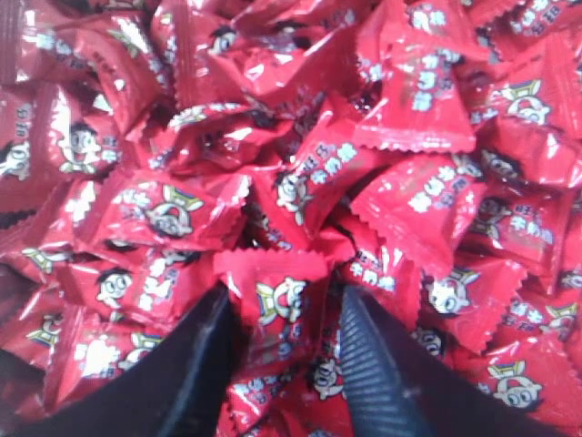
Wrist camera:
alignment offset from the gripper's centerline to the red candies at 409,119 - right by 1.3 inches, up by 2.0 inches
